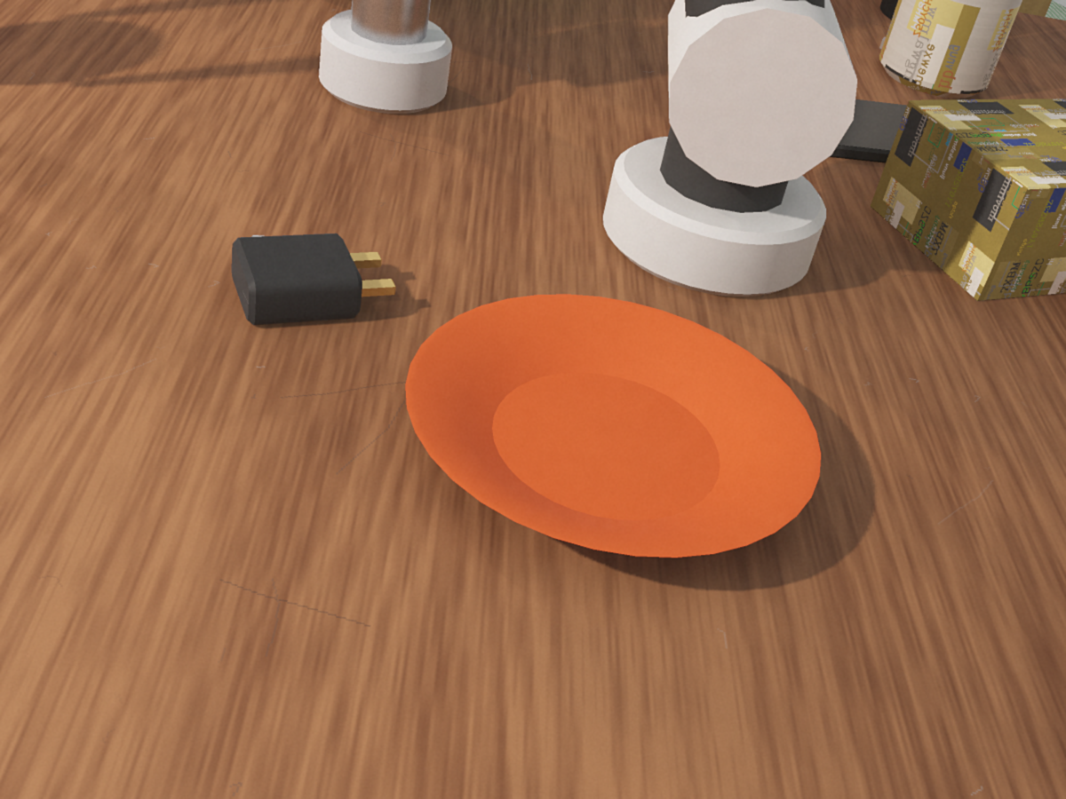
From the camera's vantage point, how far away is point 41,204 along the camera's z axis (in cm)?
55.8

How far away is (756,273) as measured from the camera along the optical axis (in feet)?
1.917

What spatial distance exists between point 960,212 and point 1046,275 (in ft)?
0.180

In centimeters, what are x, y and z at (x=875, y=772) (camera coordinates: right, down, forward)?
(10.4, 11.3, 37.9)

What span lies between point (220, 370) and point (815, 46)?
0.279 meters

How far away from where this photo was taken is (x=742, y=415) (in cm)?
49.8

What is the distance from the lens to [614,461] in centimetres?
47.3

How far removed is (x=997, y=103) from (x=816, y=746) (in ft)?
1.412

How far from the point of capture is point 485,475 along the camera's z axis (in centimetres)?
44.0

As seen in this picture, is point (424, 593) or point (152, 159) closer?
point (424, 593)

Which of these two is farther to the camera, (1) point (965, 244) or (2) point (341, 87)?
(2) point (341, 87)

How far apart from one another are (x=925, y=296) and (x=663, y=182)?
0.146 metres

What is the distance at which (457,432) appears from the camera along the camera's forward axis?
45.8 centimetres

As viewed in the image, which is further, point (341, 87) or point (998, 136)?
point (341, 87)

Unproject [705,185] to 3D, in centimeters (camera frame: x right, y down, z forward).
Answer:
(8.0, -10.0, 58.3)

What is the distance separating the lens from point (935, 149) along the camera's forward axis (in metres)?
0.647

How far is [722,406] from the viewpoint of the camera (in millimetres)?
504

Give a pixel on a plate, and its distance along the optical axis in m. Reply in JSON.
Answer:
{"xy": [613, 425], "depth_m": 0.490}
